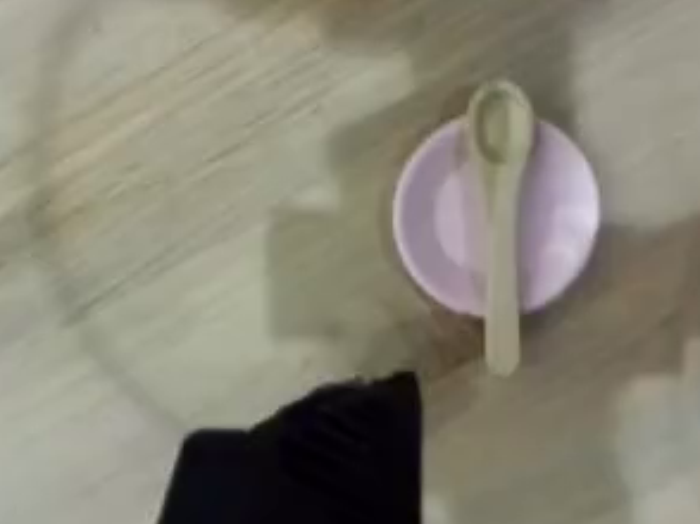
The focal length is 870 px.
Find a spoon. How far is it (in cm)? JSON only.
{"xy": [503, 120], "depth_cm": 31.7}
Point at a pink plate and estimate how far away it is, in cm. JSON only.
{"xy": [439, 206], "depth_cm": 33.4}
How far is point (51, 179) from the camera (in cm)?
32.6
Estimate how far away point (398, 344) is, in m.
0.353
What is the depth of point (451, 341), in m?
0.354
